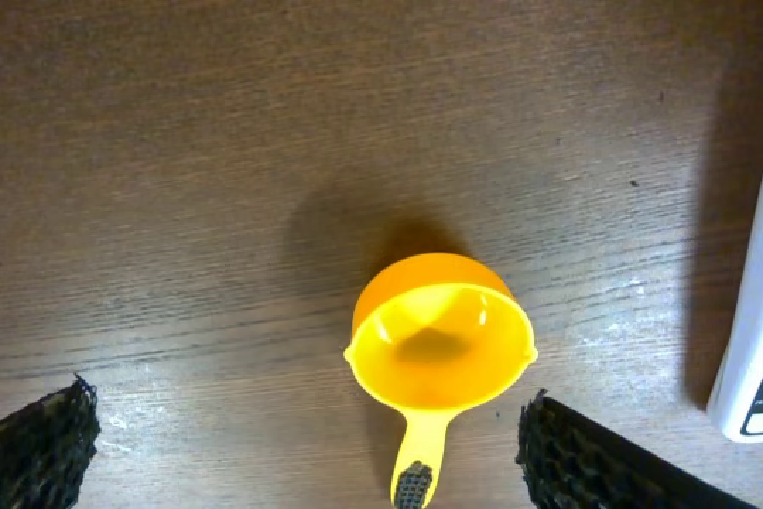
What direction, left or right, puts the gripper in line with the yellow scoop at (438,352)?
The yellow scoop at (438,352)? right.
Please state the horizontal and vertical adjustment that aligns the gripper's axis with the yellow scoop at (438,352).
Move the gripper 0.052 m right and 0.049 m down.
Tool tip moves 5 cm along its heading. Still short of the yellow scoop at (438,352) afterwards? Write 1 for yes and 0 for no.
1
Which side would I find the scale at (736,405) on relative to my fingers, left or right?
right
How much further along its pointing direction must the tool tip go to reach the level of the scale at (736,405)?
I'd say 0.071 m.
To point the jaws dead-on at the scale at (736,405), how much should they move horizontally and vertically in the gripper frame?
To center the scale at (736,405) on the tool axis, the gripper moves 0.174 m right and 0.066 m down.
